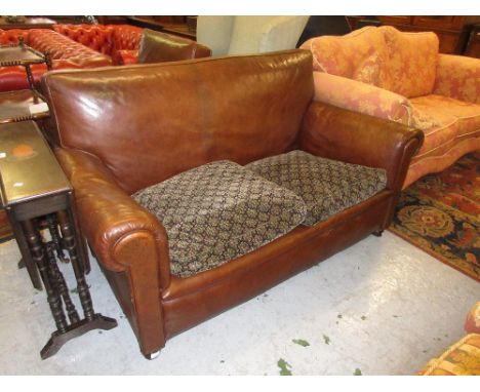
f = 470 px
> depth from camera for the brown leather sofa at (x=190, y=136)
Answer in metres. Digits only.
2.14
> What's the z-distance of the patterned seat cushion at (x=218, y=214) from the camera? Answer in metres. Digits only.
1.83
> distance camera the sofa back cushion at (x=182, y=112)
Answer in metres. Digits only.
2.08
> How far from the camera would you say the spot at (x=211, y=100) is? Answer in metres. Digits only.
2.16
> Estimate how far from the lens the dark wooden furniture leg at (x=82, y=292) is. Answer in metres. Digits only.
1.84
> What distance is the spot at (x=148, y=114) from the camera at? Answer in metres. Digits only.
1.99
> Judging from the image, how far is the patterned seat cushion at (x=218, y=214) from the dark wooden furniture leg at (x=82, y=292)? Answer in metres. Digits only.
0.62
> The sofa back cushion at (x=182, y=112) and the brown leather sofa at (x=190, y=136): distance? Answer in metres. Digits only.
0.12
